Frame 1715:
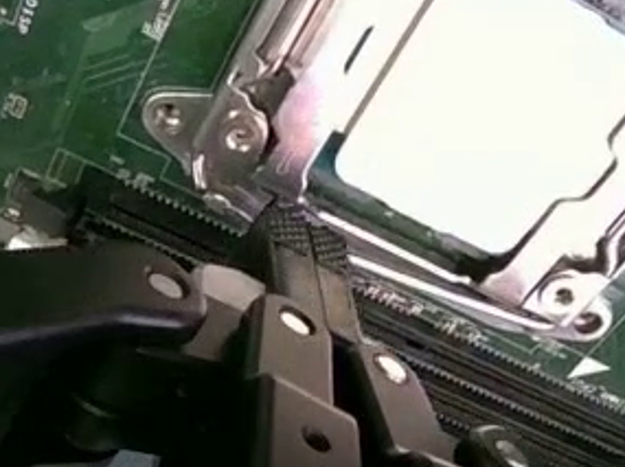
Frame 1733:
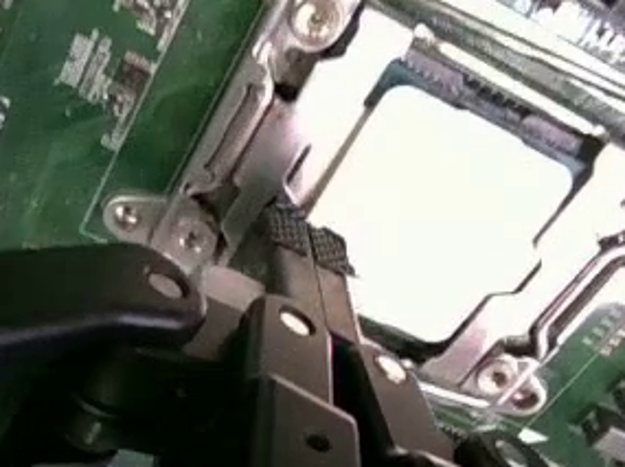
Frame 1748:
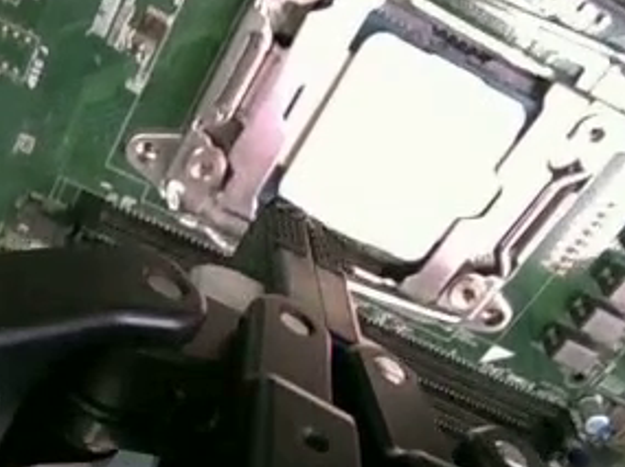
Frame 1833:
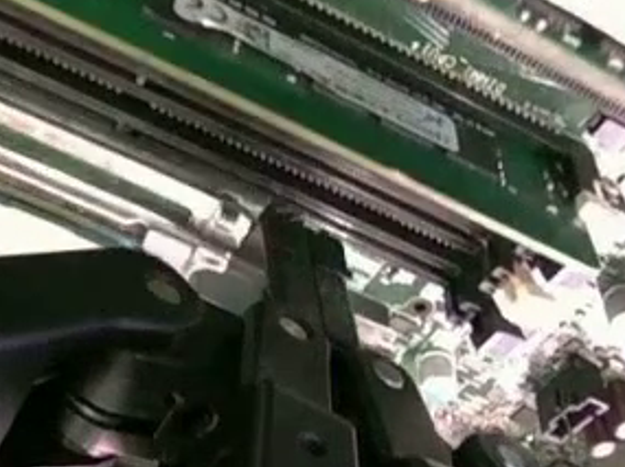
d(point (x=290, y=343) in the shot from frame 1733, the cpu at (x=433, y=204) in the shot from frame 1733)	0.056 meters
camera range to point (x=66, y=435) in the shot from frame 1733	0.103 meters
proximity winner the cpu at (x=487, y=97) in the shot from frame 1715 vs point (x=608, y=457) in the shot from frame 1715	the cpu at (x=487, y=97) in the shot from frame 1715
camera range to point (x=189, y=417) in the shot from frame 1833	0.108 meters
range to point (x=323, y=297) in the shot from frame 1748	0.135 meters
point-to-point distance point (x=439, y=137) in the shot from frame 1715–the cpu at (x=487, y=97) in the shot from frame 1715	0.010 meters
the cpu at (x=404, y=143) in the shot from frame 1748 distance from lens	0.189 meters
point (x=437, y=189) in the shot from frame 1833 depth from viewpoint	0.127 meters
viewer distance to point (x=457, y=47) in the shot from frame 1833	0.148 meters
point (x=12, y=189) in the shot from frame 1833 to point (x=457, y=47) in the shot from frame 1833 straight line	0.085 meters
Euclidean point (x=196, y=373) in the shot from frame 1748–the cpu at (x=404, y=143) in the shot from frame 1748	0.093 meters
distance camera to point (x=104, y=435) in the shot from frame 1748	0.105 meters
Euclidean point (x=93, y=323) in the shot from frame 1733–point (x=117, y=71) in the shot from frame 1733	0.068 meters
